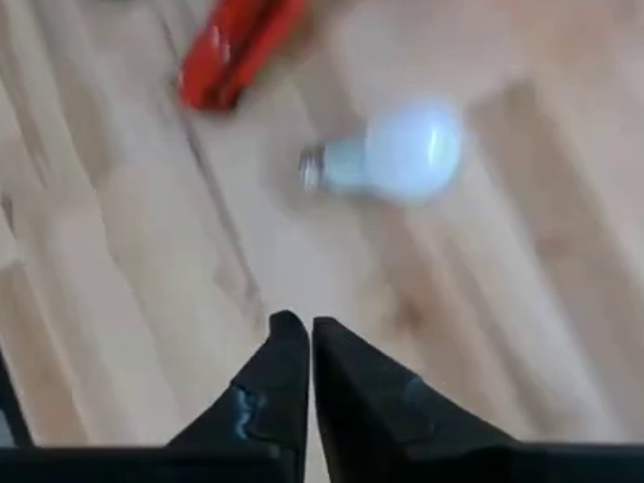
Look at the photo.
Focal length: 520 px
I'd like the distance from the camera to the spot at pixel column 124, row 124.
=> 381 mm
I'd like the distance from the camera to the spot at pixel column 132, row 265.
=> 380 mm
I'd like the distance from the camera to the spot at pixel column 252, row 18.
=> 325 mm
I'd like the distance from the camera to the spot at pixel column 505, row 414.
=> 328 mm
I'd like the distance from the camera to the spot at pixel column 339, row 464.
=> 84 mm
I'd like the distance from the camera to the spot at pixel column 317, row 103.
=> 350 mm
